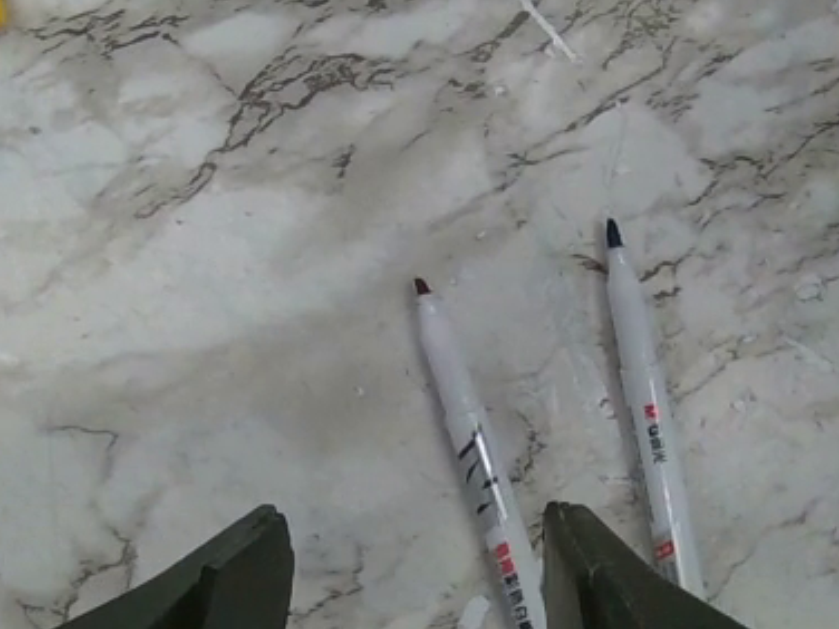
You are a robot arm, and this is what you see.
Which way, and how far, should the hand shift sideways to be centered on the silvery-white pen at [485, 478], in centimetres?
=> right 1.4
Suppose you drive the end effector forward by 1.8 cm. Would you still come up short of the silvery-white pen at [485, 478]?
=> Yes.
